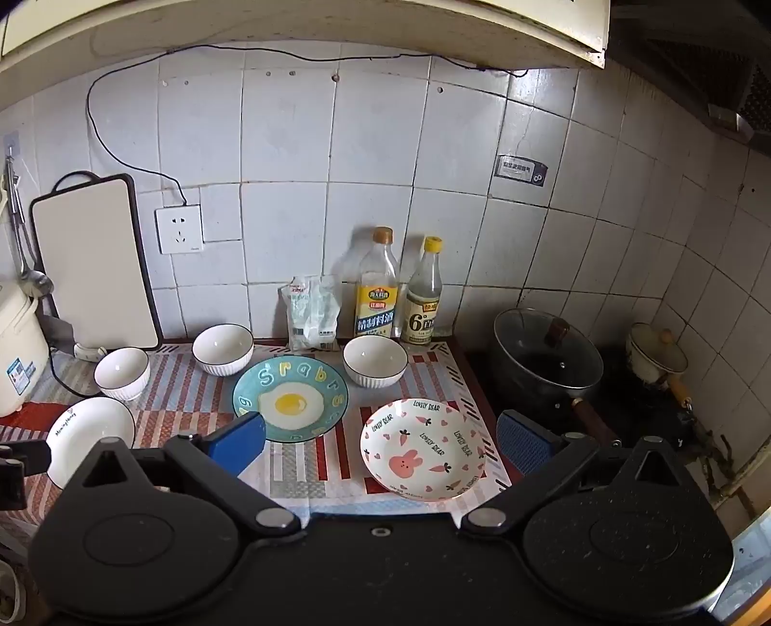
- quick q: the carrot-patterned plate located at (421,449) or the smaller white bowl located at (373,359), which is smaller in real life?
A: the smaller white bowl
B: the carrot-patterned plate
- A
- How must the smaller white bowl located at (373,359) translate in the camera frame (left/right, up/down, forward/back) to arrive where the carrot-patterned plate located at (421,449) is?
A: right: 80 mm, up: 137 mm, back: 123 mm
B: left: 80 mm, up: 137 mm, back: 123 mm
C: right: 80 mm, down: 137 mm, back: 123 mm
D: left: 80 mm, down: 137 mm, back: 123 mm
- C
